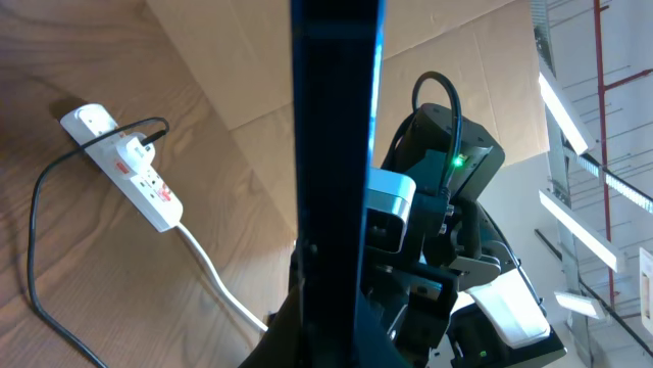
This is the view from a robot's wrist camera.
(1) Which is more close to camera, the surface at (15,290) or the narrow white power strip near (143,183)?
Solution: the surface at (15,290)
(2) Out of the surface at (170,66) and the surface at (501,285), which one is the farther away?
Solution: the surface at (170,66)
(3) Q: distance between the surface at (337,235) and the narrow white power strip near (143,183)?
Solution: 50.9 cm
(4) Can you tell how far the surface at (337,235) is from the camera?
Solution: 5.7 cm
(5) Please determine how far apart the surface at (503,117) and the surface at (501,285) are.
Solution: 66.3 cm
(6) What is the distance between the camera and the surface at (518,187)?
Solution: 359.2 cm
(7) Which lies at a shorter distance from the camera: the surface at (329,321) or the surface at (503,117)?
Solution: the surface at (329,321)
